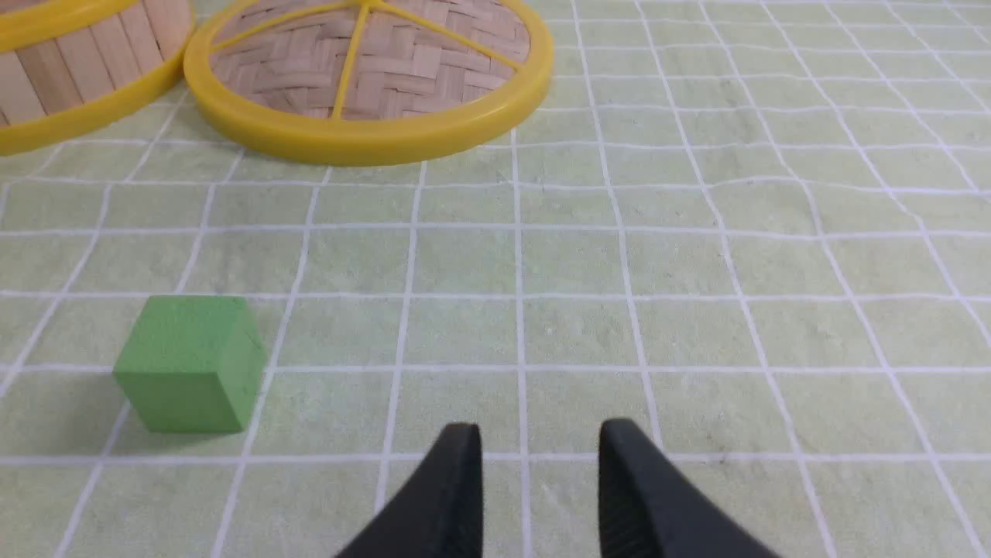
- How far should the jaws open to grab the green cube?
a: 0.02 meters b: 0.01 meters c: 0.11 meters d: 0.05 meters
- d: 0.05 meters
